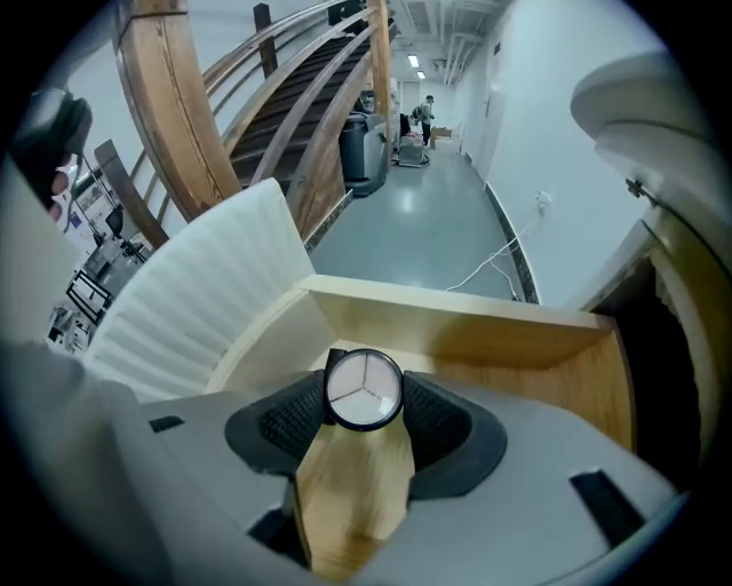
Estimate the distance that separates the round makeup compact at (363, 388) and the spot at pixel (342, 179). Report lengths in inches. Around 59.1 in, point to point.
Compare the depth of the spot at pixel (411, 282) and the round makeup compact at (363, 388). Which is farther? The spot at pixel (411, 282), it's more distant.
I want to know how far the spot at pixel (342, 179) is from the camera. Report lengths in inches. It's roughly 49.1 in from the lens.
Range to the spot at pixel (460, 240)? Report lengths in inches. The spot at pixel (460, 240) sits about 42.3 in away.
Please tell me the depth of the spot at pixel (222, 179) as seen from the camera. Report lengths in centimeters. Roughly 34.2 cm.
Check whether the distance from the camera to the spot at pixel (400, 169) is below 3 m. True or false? True.
